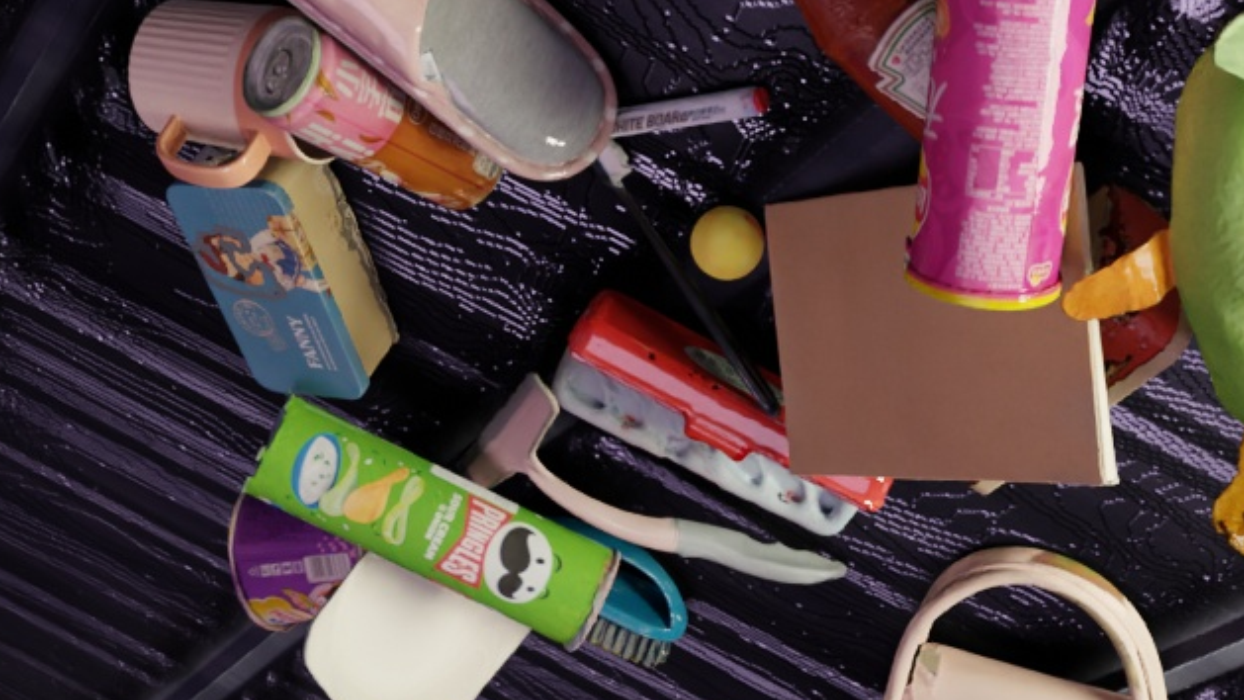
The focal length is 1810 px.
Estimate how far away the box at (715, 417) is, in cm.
106.0
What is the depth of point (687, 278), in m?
0.988
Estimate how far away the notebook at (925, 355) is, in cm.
90.9
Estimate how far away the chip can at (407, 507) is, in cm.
115.2
